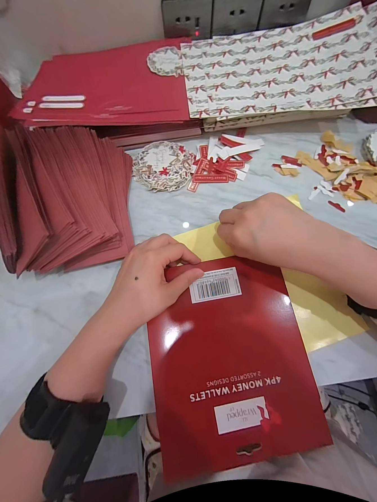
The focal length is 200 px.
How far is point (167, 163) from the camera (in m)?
0.327
